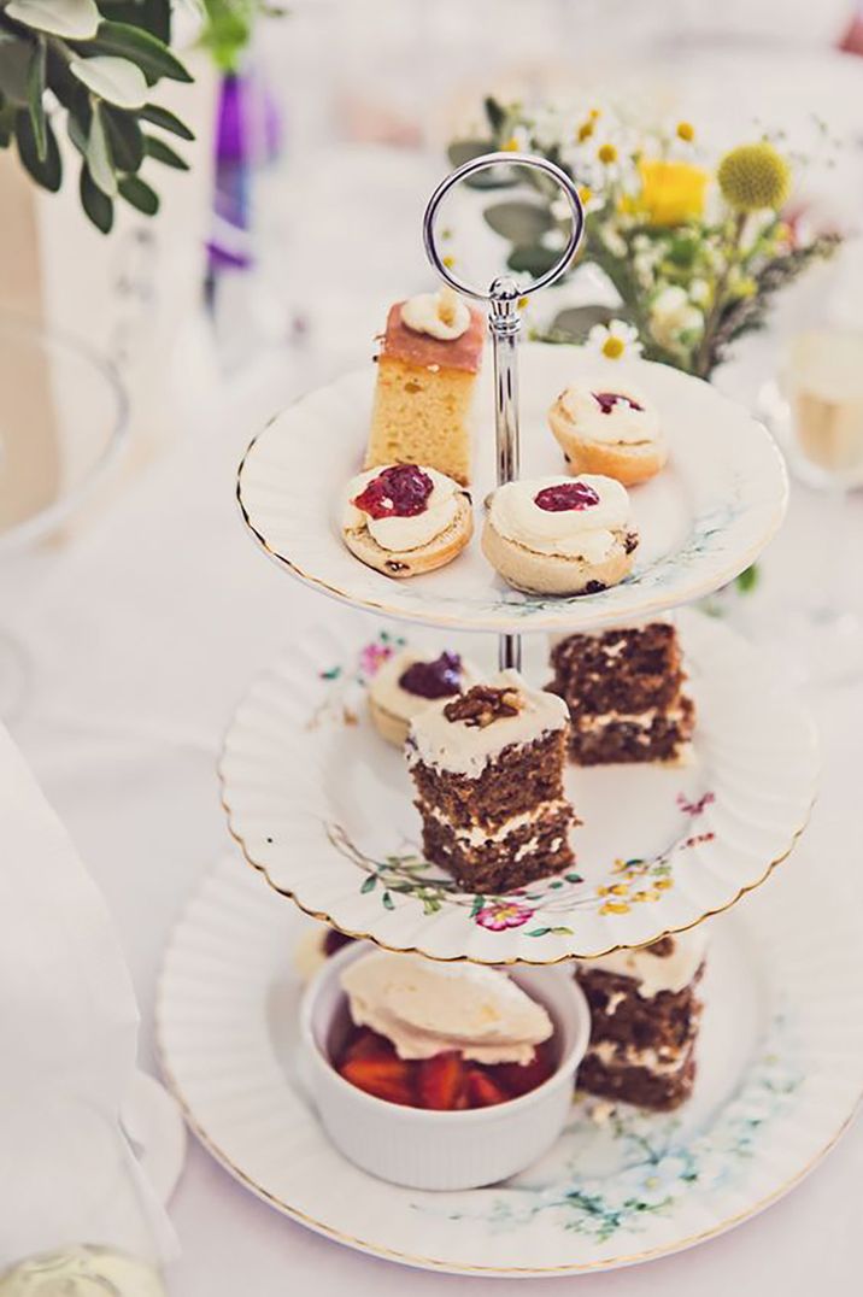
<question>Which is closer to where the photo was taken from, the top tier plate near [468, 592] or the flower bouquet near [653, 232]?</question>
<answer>the top tier plate</answer>
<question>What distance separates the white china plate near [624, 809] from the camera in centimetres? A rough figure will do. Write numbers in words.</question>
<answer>eighty-eight centimetres</answer>
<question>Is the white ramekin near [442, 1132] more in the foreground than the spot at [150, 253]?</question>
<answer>yes</answer>
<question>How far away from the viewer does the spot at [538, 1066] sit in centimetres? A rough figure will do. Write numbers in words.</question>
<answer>eighty-eight centimetres</answer>
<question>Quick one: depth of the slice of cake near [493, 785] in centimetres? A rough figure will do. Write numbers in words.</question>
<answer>eighty-three centimetres</answer>
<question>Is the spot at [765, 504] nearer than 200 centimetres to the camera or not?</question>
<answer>yes</answer>
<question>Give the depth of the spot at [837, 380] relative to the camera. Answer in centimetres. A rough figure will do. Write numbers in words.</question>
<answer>one hundred nine centimetres</answer>
